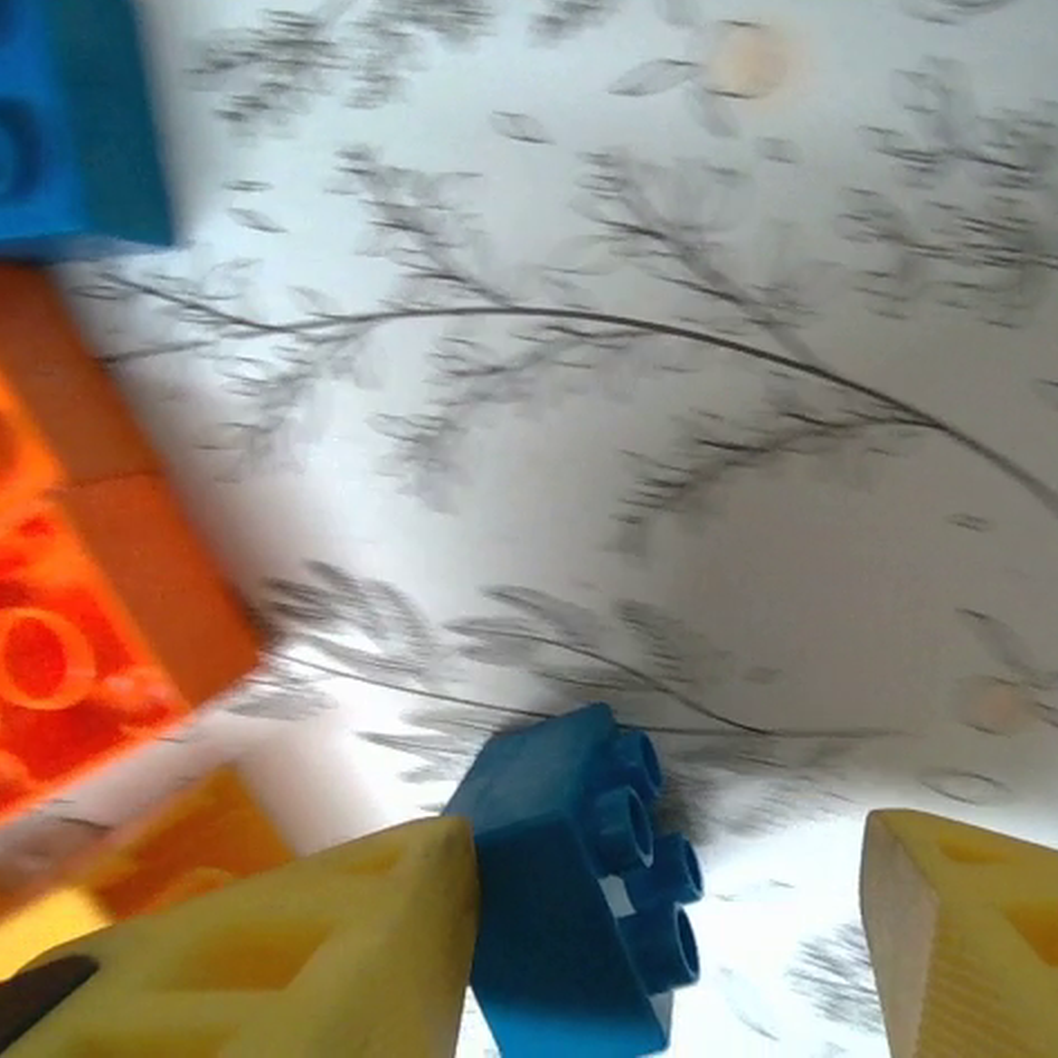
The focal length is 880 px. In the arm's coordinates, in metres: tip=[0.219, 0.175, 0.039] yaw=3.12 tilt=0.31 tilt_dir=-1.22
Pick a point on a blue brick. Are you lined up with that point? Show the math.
Blue brick: at (573, 902)
Going straight down, the gripper lands at: (691, 741)
Offset right in the image ≈ -0.011 m
Offset up in the image ≈ -0.007 m
Image right, in the arm's axes = (cos(yaw), sin(yaw)) = (cos(3.12), sin(3.12)) = (-1.000, 0.022)
Image up, in the arm's axes = (-sin(yaw), cos(yaw)) = (-0.022, -1.000)
Move = offset right * image right + offset up * image up = -0.011 * (-1.000, 0.022) + (-0.007) * (-0.022, -1.000) = (0.011, 0.007) m
New position = tip + move = (0.219, 0.175) + (0.011, 0.007) = (0.230, 0.182) m
Length of the move = sqrt(0.011^2 + 0.007^2) = 0.013 m
Lined up (within 0.02 m)? 0.013 < 0.02, so yes
